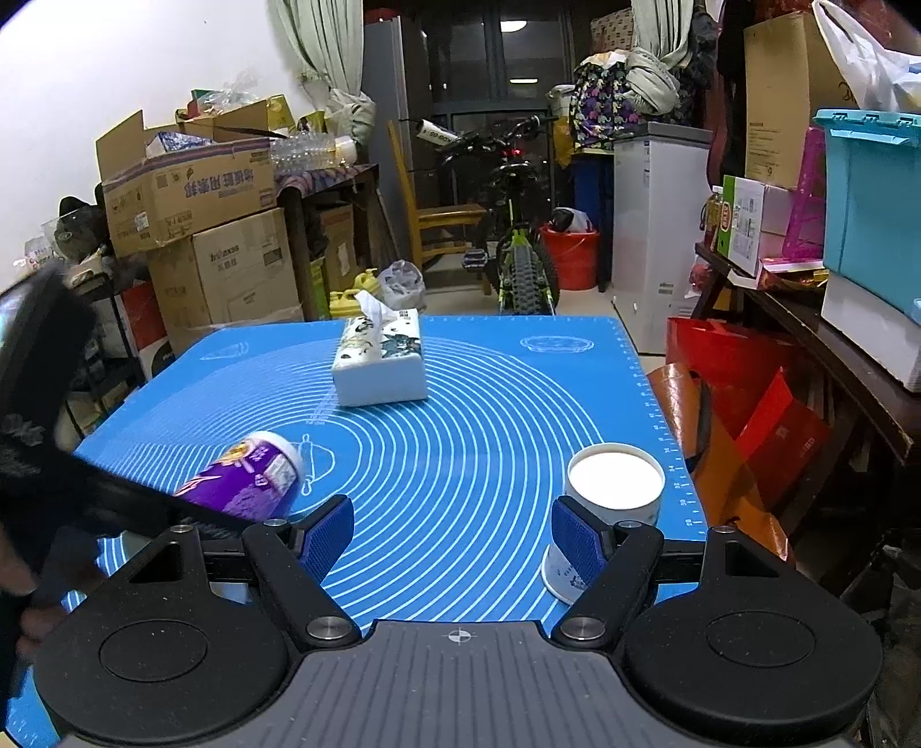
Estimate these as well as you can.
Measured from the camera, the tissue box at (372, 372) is 0.401 m away.
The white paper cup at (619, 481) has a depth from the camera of 0.197 m.
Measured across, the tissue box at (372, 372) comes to 0.086 m.
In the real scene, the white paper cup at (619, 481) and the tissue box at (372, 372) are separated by 0.268 m, point to point.
